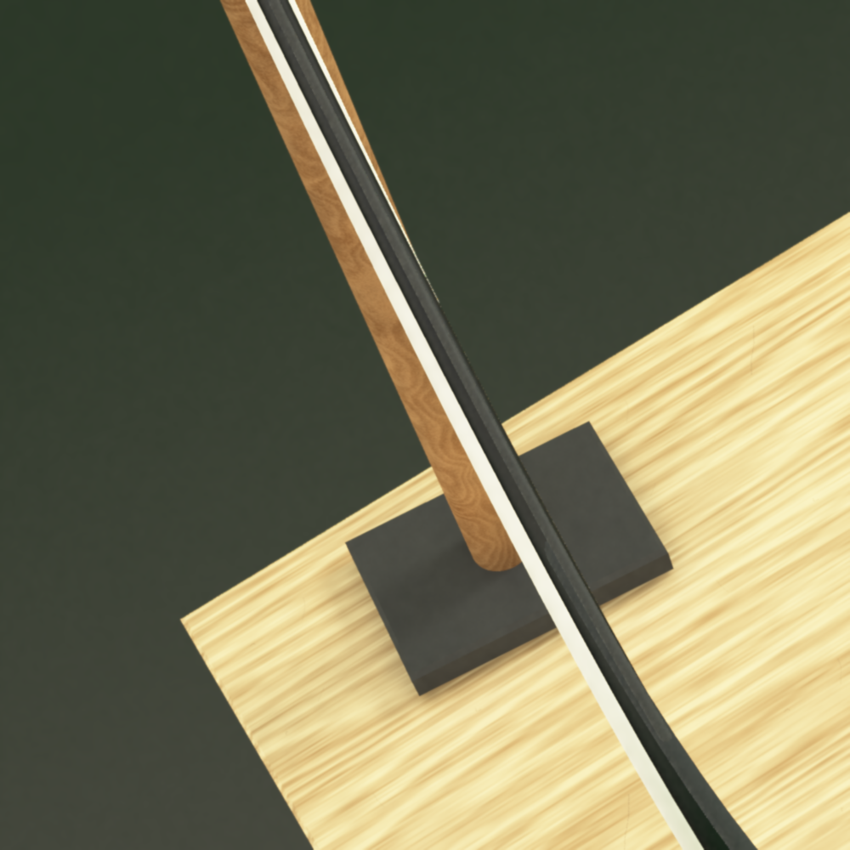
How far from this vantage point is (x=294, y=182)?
225.8cm

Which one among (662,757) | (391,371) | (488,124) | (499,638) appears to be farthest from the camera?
(488,124)

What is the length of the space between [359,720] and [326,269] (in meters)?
1.267

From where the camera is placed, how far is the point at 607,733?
0.908 m

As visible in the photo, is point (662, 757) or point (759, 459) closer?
point (662, 757)

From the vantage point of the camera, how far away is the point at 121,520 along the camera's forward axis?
207.1 cm

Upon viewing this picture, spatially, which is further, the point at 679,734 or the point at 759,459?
the point at 759,459

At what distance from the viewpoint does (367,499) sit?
201.4 centimetres

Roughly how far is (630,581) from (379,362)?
46.21 inches

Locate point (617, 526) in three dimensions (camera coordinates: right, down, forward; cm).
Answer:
(7.5, 3.9, 94.5)

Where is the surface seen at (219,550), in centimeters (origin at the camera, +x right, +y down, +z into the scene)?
(-17.0, 10.4, 202.3)

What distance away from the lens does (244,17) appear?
718 mm

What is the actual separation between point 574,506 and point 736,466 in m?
0.067

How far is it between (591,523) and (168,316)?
1.292 metres

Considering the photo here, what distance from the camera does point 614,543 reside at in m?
0.940

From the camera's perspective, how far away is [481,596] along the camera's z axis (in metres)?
0.942

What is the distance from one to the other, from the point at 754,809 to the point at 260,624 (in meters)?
0.221

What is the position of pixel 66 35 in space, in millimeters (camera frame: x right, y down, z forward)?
(-363, -395, 2472)

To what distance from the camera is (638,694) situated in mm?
602

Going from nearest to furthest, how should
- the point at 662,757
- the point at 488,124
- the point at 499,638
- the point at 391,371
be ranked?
the point at 662,757 → the point at 391,371 → the point at 499,638 → the point at 488,124

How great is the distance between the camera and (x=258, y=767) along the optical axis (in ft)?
6.186

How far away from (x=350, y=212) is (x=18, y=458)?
1.463 meters

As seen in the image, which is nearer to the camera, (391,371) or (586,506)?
(391,371)
